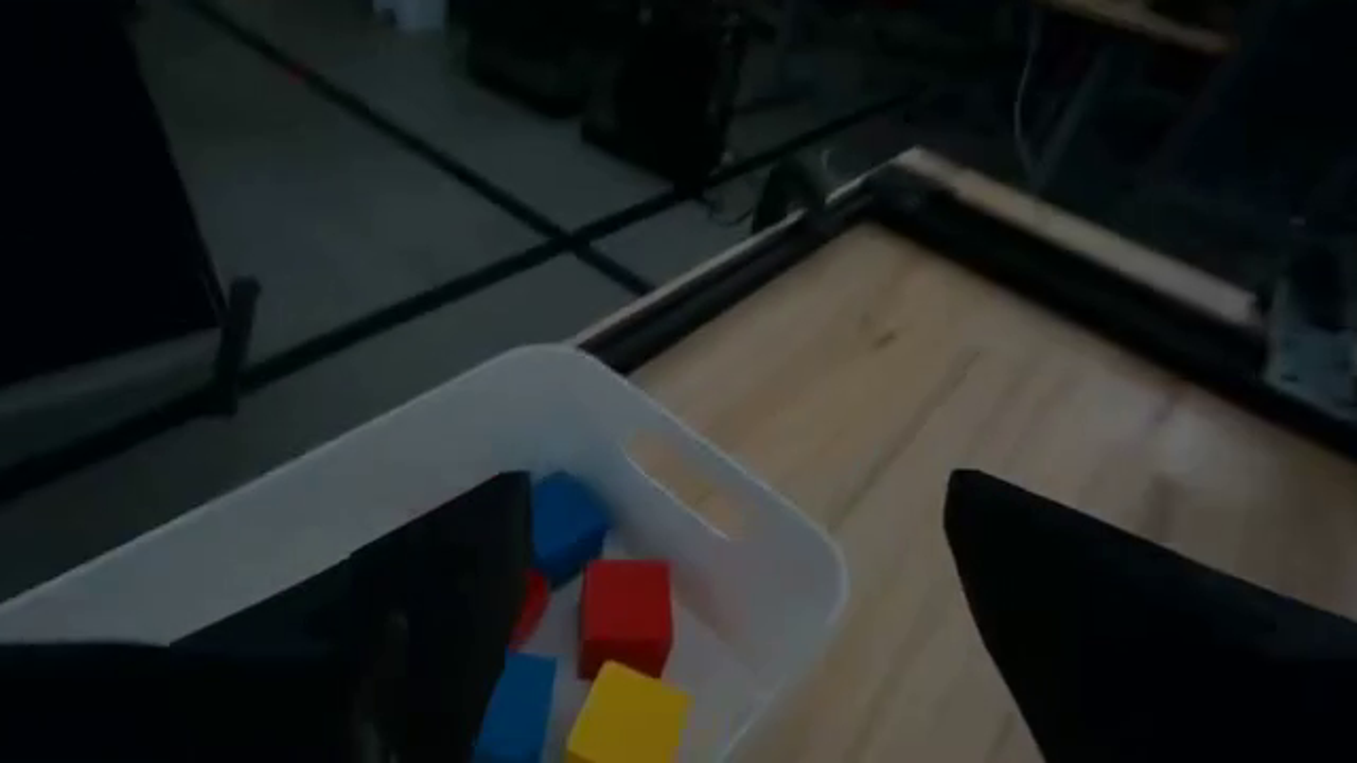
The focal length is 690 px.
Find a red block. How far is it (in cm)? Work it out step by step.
Pixel: (624, 600)
Opposite edges: (582, 618), (671, 618)
Span in the image = 671 - 582 = 89 px
True span ~ 3.0 cm
Depth = focal length * true span / span in the image = 690 * 3.0 / 89 = 23.3 cm
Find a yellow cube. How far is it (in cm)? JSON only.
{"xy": [632, 713], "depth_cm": 20.2}
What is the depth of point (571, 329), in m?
1.716
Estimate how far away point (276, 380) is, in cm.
143.5
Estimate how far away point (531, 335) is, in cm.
167.8
